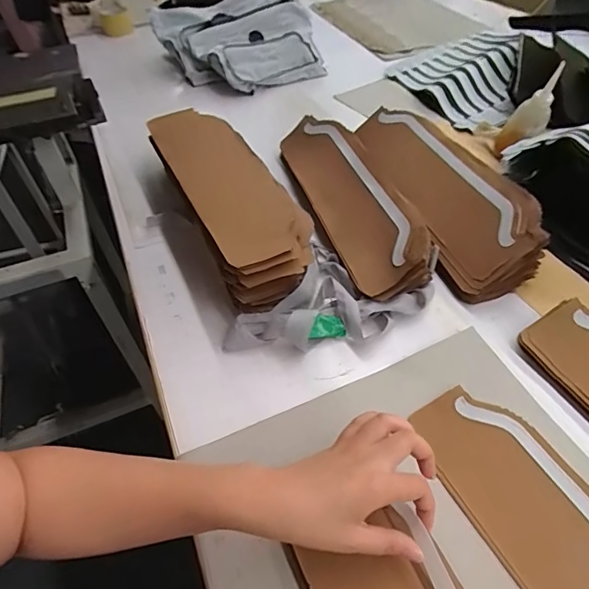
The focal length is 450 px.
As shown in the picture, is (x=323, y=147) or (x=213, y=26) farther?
(x=213, y=26)

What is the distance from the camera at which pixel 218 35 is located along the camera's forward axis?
3.272 ft

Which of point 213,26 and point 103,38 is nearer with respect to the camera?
point 213,26

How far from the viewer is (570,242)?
58.7 cm

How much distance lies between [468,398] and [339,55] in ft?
3.142

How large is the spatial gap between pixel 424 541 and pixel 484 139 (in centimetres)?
70.8

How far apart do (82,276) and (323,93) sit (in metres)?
0.708

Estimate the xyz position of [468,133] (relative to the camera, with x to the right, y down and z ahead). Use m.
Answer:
(0.342, -0.314, 0.853)

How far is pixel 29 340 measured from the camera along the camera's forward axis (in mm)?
1300

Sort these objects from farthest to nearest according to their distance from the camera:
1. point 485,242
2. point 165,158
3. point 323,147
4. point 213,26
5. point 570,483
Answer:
1. point 213,26
2. point 323,147
3. point 165,158
4. point 485,242
5. point 570,483

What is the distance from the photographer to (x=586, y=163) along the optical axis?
1.820 feet

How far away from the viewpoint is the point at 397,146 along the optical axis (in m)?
0.753

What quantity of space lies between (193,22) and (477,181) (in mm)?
755

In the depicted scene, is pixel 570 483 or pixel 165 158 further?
pixel 165 158

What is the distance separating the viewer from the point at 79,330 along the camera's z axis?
1305mm

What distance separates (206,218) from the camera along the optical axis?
22.97 inches

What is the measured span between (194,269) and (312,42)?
2.375 feet

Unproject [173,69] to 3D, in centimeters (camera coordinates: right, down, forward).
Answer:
(-31.0, -57.9, 115.1)

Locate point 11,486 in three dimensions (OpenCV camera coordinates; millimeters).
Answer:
(-202, 137, 338)

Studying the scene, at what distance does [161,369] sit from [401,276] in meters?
0.305

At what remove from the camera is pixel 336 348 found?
54.0 centimetres

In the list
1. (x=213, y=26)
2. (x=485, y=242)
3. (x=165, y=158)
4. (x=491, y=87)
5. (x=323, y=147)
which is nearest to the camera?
(x=485, y=242)

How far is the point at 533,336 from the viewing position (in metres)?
0.511
